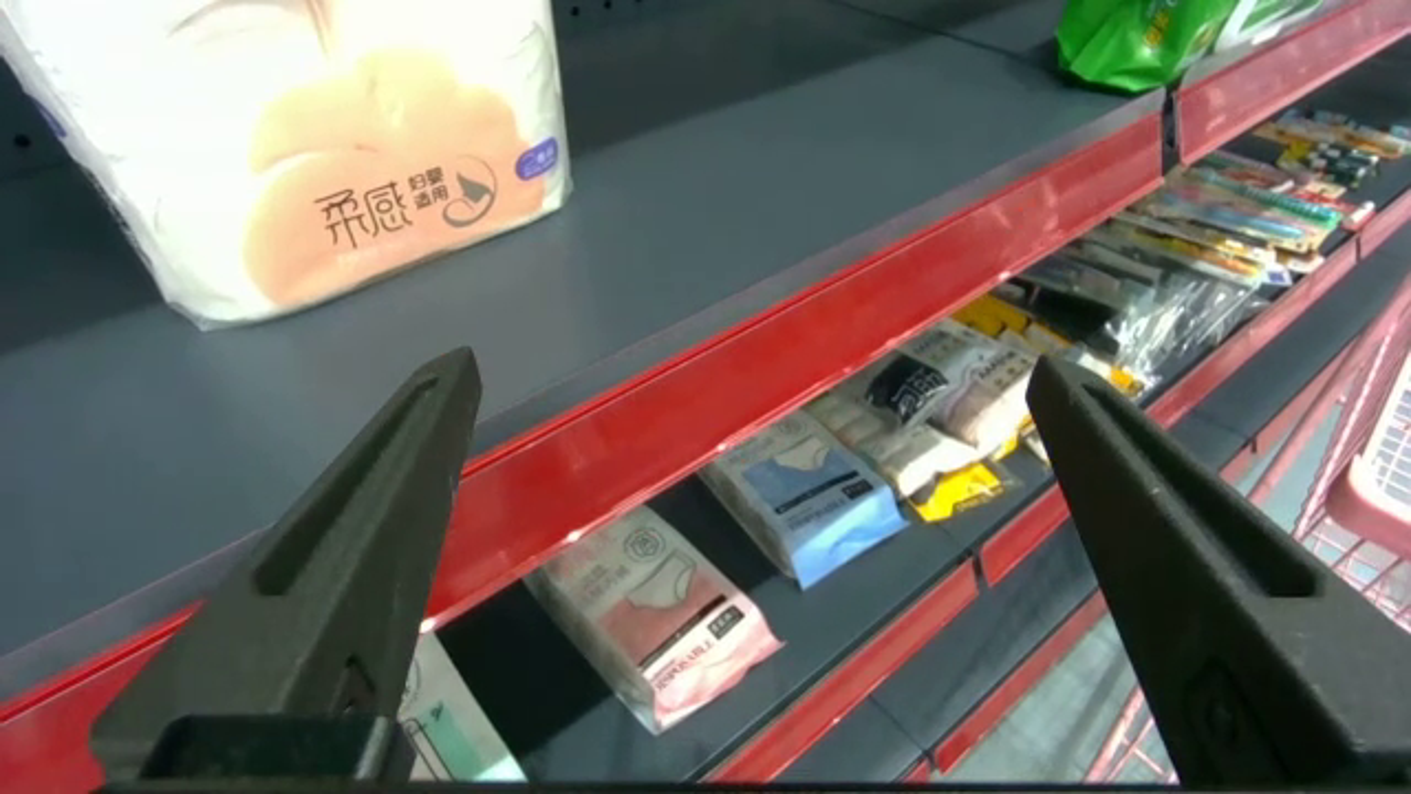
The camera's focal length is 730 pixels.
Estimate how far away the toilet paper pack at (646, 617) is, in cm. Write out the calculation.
Real size ≈ 12.3 cm
Endpoints: (594, 663), (709, 564)
Size in the image = sqrt((709 - 594)^2 + (663 - 564)^2) = 152 px
Depth = focal length * real size / size in the image = 730 * 12.3 / 152 = 59.1 cm
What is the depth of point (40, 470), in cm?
21.8
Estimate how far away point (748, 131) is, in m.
0.367
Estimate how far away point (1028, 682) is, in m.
0.969
